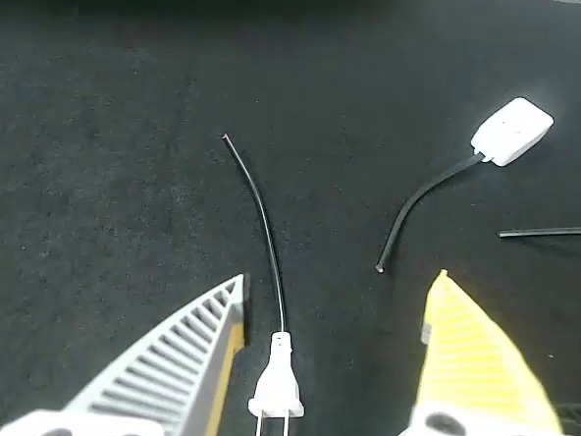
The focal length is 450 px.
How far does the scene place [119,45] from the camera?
0.316m

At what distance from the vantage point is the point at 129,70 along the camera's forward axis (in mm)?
306

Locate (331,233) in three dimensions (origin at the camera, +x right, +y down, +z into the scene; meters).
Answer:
(0.024, 0.009, 0.259)

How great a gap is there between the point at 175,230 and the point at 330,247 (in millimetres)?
88

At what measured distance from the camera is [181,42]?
32.3cm

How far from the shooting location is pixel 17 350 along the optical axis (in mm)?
212

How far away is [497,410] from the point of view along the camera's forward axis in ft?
0.267

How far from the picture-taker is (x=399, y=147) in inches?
11.60

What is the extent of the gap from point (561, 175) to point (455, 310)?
23.2cm

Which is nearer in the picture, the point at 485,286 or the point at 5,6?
the point at 485,286

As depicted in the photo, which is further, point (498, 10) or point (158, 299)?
point (498, 10)

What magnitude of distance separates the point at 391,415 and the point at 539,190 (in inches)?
6.73

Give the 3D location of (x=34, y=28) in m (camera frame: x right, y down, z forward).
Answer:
(-0.186, -0.138, 0.316)

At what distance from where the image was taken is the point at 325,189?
273mm

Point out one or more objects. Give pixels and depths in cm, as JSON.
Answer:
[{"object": "loose plug", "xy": [276, 397], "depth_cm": 20.2}]

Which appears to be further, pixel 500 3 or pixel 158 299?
pixel 500 3

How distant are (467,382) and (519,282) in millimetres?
190

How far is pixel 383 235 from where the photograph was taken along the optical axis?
0.861ft
